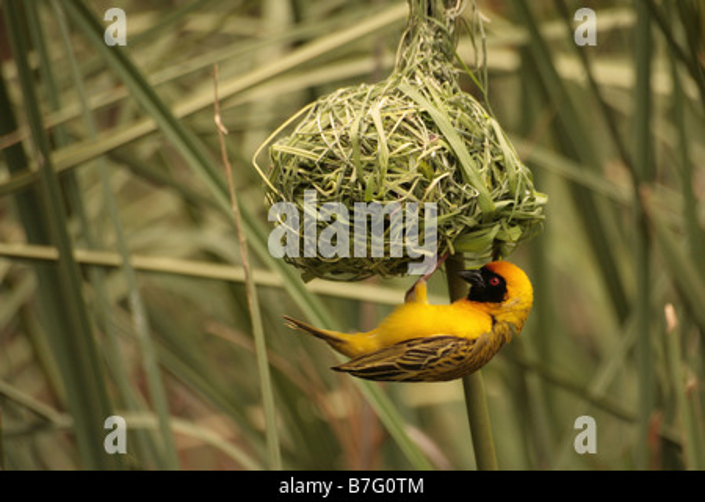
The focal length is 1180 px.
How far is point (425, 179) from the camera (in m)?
0.53
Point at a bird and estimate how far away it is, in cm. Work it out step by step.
Pixel: (437, 330)
Edge pixels: (334, 367), (531, 298)
Apparent size = √((531 - 334)² + (367 - 298)²) = 209 px
True size ≈ 9.0 cm
Distance = focal length × true size / apparent size = 1180 × 9.0 / 209 = 50.8 cm
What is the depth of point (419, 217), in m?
0.53
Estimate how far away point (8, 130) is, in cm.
65.7
